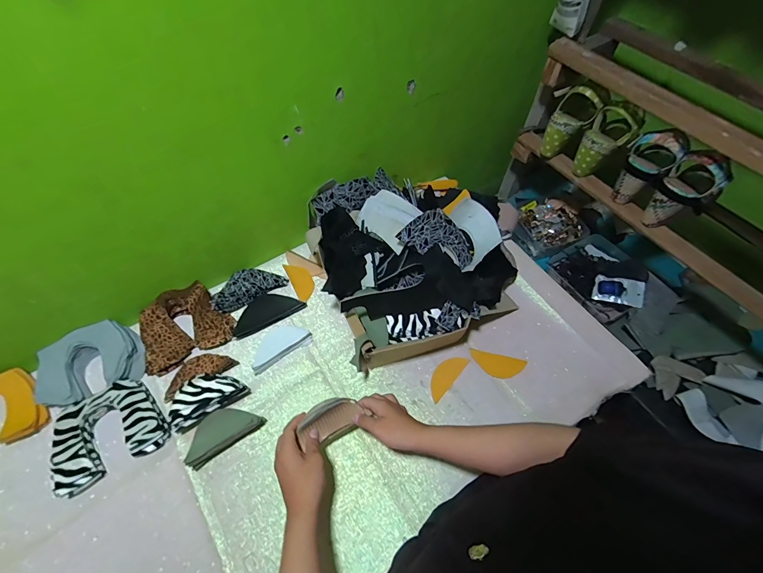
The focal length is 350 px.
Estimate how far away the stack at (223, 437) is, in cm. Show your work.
Edges: (184, 464), (258, 415)
Real size parallel to the image plane ≈ 14.5 cm
Size in the image = √((258 - 184)² + (464 - 415)²) = 89 px
Depth = focal length · real size / size in the image = 350 · 14.5 / 89 = 57.0 cm
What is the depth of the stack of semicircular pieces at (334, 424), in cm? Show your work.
Edges: (299, 443), (361, 407)
Real size parallel to the image plane ≈ 11.0 cm
Size in the image = √((361 - 299)² + (443 - 407)²) = 72 px
Depth = focal length · real size / size in the image = 350 · 11.0 / 72 = 53.5 cm
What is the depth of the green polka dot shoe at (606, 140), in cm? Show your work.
Edges: (572, 171), (645, 112)
Real size parallel to the image plane ≈ 19.0 cm
Size in the image = √((645 - 572)² + (171 - 112)²) = 94 px
Depth = focal length · real size / size in the image = 350 · 19.0 / 94 = 70.7 cm
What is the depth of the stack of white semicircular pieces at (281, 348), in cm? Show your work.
Edges: (252, 370), (309, 331)
Real size parallel to the image plane ≈ 13.2 cm
Size in the image = √((309 - 252)² + (370 - 331)²) = 69 px
Depth = focal length · real size / size in the image = 350 · 13.2 / 69 = 67.0 cm
